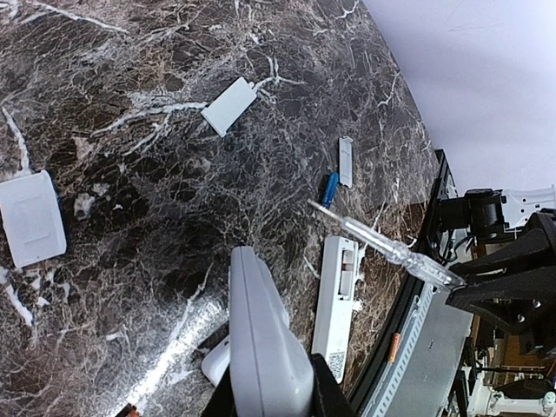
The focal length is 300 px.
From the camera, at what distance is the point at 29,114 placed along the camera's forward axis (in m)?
0.133

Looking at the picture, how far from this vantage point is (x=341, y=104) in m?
0.352

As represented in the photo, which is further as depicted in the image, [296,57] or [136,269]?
[296,57]

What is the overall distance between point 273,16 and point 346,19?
19.6 centimetres

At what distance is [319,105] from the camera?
0.320 metres

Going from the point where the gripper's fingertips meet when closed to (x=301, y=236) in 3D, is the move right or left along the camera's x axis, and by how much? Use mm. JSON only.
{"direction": "right", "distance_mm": 27}

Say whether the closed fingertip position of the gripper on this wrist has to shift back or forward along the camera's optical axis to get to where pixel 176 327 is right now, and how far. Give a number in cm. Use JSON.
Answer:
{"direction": "forward", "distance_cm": 9.3}

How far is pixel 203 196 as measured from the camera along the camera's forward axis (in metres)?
0.212

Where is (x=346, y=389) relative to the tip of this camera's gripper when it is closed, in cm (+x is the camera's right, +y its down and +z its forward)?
(1.8, -0.6, -2.5)

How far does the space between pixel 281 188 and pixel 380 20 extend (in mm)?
528

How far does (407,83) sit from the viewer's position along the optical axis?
597 mm

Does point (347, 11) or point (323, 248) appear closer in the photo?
point (323, 248)

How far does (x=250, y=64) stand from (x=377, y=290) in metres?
0.304

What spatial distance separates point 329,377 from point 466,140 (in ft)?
2.404

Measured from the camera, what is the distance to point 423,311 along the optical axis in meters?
0.457

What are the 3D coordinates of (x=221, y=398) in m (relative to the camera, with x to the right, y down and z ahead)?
(-0.013, 0.050, 0.067)

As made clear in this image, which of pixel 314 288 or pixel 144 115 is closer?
pixel 144 115

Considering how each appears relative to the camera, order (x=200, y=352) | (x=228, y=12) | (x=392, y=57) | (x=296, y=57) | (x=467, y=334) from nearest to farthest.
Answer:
(x=200, y=352) → (x=228, y=12) → (x=296, y=57) → (x=392, y=57) → (x=467, y=334)

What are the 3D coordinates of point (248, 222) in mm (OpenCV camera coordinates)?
(-18, 10, 236)

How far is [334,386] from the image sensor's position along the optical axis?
7.0 cm

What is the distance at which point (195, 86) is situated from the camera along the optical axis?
217 mm

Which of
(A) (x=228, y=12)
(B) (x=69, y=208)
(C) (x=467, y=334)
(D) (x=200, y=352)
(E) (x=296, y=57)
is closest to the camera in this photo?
(B) (x=69, y=208)

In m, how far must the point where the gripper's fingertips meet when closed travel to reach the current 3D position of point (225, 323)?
0.127

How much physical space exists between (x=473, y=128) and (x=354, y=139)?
444 millimetres

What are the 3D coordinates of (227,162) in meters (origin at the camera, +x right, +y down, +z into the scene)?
(-0.034, -0.037, 0.229)

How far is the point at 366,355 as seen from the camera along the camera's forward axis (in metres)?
0.330

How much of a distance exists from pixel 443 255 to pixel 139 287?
554 millimetres
